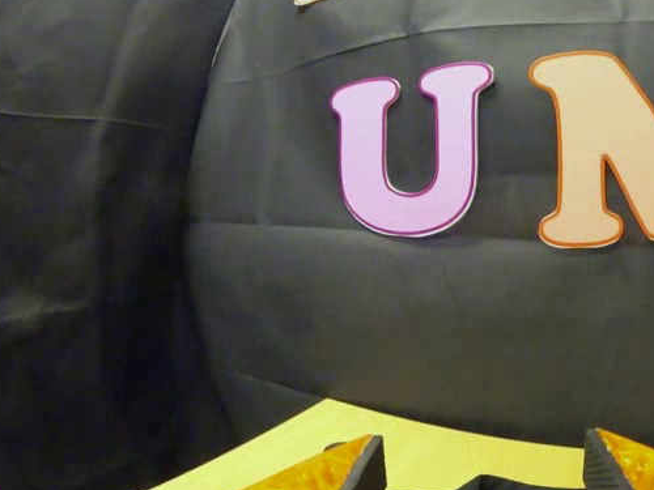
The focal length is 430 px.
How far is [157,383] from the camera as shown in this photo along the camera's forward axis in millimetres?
999

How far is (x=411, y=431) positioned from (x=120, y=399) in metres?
0.72

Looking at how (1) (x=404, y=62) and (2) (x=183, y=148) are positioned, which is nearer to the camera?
(1) (x=404, y=62)

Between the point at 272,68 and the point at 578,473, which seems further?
the point at 272,68

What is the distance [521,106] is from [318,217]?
414 millimetres

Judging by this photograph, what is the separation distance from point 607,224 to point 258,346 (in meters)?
0.76

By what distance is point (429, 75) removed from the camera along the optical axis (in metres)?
0.63

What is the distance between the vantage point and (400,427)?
2.164 feet

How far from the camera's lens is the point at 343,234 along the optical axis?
76.0cm

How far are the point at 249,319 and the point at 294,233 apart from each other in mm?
267

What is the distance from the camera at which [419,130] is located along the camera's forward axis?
65.3 centimetres

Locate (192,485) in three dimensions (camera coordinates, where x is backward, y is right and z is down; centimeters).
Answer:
(-52.6, -23.5, 37.9)

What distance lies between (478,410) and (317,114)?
0.66 metres

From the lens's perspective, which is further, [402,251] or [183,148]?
[183,148]

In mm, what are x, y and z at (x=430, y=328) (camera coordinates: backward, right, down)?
(-657, 163, 149)

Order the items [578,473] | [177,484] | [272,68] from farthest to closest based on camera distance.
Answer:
[272,68], [177,484], [578,473]

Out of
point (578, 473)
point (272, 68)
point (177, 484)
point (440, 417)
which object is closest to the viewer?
point (578, 473)

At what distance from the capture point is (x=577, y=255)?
500 mm

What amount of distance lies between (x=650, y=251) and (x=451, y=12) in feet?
1.74

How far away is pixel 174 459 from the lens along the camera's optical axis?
0.99 metres

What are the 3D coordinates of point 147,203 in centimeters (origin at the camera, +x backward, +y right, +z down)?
(-98.0, -44.6, -12.0)

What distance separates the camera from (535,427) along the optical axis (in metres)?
0.55

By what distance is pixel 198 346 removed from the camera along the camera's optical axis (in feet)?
3.54
